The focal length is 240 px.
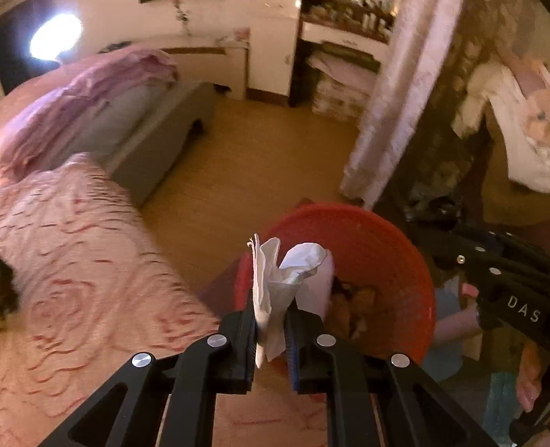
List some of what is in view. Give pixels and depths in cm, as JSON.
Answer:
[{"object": "pink rose-patterned bedspread", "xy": [72, 289], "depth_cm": 13.5}, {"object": "crumpled white tissue", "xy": [280, 277], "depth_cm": 10.1}, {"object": "pale curtain", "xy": [397, 93], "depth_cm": 54.7}, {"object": "red basket", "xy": [397, 250], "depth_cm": 25.5}, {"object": "wooden floor", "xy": [248, 164], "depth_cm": 109.6}]

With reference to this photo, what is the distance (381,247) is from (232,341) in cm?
24.2

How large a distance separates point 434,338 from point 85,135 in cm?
116.0

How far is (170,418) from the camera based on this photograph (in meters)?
0.039

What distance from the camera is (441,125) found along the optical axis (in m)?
0.601

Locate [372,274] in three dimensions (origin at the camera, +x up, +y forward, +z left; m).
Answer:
(-0.066, 0.293, -0.129)

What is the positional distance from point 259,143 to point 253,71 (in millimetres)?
565

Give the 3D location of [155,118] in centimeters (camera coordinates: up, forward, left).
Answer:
(44.0, 83.7, 48.5)

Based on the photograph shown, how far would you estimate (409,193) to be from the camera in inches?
34.61

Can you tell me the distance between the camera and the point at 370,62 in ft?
3.768

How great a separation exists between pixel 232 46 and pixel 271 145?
0.725m

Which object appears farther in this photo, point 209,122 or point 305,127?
point 305,127

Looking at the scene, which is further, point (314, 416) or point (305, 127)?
point (305, 127)

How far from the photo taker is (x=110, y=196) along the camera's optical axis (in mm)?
207

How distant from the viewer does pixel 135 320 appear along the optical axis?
13.3 cm

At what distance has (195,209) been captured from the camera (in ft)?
3.025

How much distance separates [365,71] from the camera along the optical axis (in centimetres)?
117.3

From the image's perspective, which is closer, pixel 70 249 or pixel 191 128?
pixel 70 249
